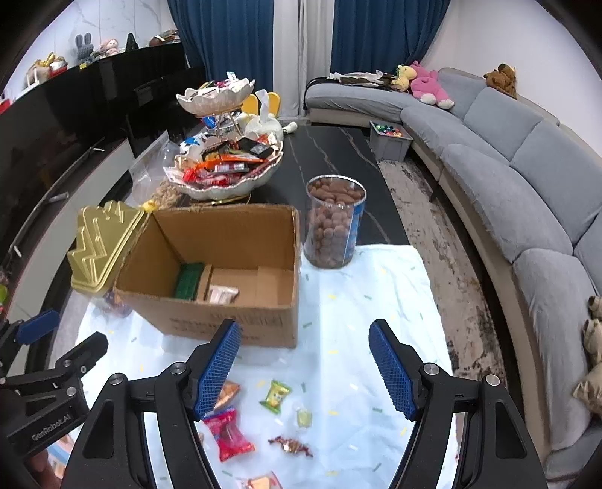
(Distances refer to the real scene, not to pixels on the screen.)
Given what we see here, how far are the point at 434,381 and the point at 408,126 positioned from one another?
5.759 feet

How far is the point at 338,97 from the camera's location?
55.25 inches

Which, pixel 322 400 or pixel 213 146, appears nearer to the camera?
pixel 322 400

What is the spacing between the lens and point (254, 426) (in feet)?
0.83

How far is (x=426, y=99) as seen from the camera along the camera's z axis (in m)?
1.43

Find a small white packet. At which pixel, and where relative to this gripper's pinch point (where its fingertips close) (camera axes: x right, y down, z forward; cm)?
(223, 293), offset (-13.7, 2.2, 24.2)

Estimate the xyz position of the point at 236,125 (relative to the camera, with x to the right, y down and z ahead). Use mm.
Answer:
(-250, -487, 723)

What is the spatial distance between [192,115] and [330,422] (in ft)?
7.79

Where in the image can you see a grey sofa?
(526, 181)

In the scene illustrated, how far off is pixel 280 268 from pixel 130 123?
1.69 meters

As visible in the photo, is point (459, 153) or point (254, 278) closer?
point (254, 278)

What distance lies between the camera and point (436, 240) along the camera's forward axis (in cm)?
101.7

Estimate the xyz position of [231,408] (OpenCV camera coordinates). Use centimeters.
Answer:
(-9.8, 20.2, 25.6)

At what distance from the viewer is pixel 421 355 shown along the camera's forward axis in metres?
0.31

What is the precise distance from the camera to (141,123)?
120.2cm

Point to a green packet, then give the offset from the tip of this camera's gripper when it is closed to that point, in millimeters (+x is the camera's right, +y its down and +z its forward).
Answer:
[188, 280], offset (-207, 2, 247)

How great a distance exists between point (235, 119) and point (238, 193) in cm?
53.2

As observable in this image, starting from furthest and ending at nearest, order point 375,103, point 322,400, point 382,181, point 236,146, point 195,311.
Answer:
point 375,103
point 382,181
point 236,146
point 322,400
point 195,311

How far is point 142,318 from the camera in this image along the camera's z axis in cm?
34.4

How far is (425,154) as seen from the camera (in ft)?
3.92

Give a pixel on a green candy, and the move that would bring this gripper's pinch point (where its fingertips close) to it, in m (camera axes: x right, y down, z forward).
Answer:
(276, 395), offset (-0.039, 0.149, 0.145)

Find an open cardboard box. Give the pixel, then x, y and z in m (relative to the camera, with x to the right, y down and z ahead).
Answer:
(257, 323), at (-0.050, 0.069, 0.239)

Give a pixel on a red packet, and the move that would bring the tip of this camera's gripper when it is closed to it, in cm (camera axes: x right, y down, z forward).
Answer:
(228, 433), offset (-9.9, 18.8, 9.6)
